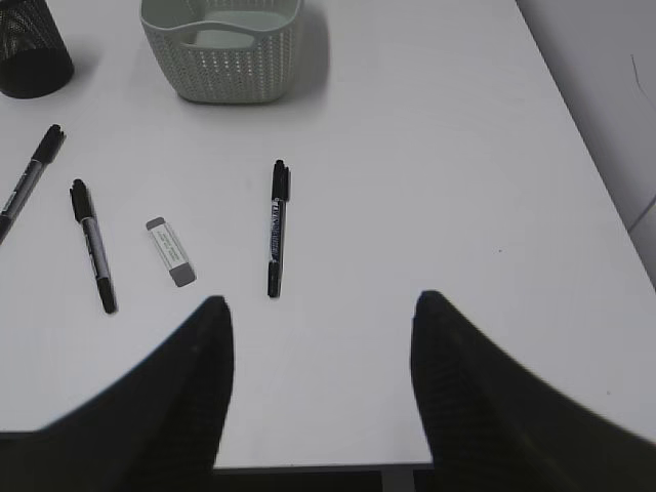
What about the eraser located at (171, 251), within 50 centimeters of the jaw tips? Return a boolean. true
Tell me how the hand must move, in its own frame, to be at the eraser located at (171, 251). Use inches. left 4.5 inches / down 4.1 inches / forward 9.8 inches
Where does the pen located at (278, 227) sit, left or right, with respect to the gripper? left
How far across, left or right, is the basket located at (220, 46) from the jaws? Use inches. left 3.5 inches
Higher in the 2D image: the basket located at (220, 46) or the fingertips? the basket located at (220, 46)
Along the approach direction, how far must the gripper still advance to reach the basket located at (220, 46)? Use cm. approximately 39.2 centimeters
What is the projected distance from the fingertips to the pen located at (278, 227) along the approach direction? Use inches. approximately 10.8 inches
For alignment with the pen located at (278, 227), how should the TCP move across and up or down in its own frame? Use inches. left 1.3 inches / down 3.8 inches
